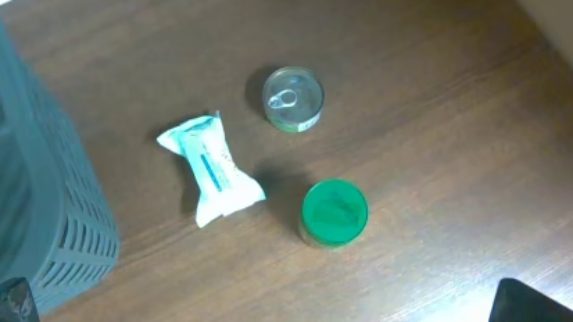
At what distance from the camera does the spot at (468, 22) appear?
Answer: 61.4 cm
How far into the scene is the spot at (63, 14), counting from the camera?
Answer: 60.2 cm
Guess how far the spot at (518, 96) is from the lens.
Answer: 58.6 cm
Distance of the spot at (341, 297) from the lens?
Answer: 51.3 cm
